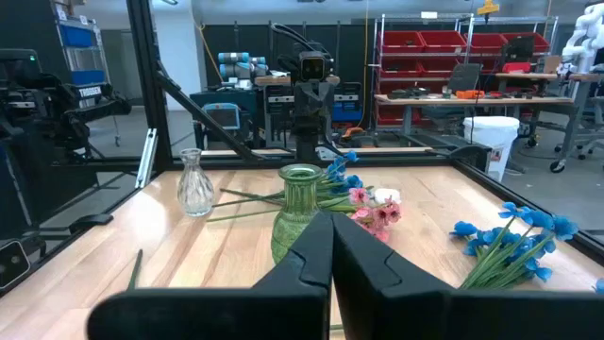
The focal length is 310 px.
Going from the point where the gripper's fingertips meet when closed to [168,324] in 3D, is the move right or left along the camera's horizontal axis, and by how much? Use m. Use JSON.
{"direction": "left", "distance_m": 0.026}

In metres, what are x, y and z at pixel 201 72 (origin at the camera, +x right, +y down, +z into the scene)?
(-1.606, -1.559, 4.778)

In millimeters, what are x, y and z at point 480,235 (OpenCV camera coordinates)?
(233, 84, 398)

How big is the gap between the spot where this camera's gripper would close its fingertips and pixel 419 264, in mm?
326

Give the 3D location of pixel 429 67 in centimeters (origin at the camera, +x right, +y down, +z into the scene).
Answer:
(170.6, -140.5, 410.3)

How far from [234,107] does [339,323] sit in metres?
2.500

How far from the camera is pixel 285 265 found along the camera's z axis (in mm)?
67

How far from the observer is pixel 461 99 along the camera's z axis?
2988 millimetres

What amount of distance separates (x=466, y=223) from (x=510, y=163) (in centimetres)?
343.4

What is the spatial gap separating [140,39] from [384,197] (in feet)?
2.009

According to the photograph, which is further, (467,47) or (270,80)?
(467,47)

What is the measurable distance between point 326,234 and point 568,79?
12.761 ft

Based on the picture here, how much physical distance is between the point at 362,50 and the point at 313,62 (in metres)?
4.196

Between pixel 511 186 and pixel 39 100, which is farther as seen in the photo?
pixel 511 186

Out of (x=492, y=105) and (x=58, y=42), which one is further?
(x=492, y=105)

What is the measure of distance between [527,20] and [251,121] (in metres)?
4.266

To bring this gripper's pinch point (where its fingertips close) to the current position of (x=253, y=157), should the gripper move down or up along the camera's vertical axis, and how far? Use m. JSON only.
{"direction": "up", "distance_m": 0.054}

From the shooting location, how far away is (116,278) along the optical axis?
14.60 inches

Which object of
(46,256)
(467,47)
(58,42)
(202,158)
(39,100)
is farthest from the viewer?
(467,47)

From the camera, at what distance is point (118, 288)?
354 millimetres

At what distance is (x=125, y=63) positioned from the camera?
172.83 inches

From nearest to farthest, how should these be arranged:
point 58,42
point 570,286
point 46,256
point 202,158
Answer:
point 570,286 → point 46,256 → point 202,158 → point 58,42

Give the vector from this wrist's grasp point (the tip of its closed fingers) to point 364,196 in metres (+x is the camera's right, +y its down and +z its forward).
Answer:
(0.087, 0.022, 0.377)

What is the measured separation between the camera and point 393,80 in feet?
13.237

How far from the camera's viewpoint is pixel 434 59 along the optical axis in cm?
406.3

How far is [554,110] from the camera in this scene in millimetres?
3147

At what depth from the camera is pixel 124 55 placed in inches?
171.66
